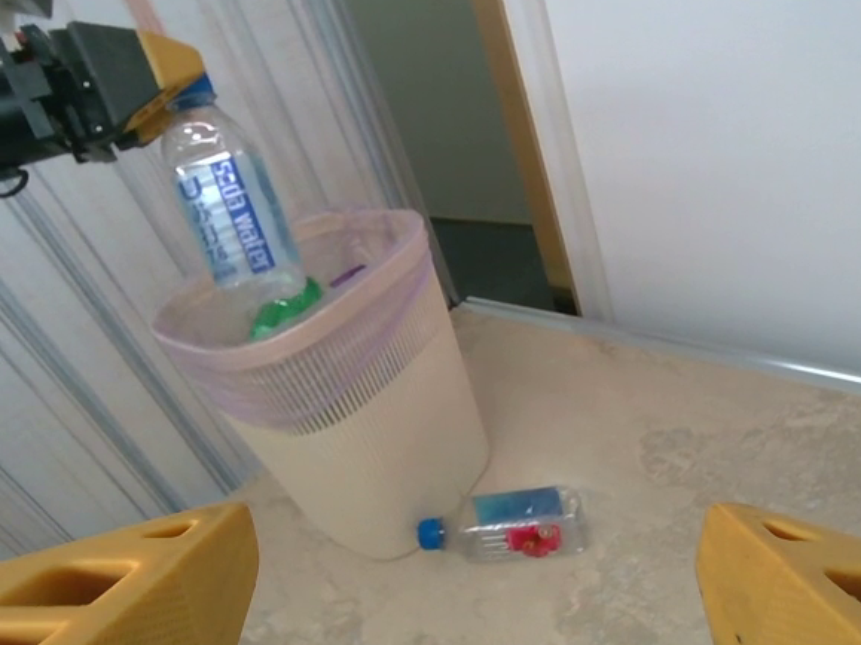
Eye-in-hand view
If the bottle located at [533, 522] were pushed toward the right edge of the photo, would it get horizontally farther from the blue cap located at [200, 92]? Answer in JSON.

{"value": "yes"}

If a cover slid in from the right edge of the image, would the bottle located at [533, 522] be hidden after or before the blue cap located at [200, 92]? Answer in JSON.

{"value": "before"}

Which of the blue cap located at [200, 92] or the bottle located at [533, 522] could a straight wire from the camera reach only using the longer length? Answer in JSON.

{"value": "the bottle"}

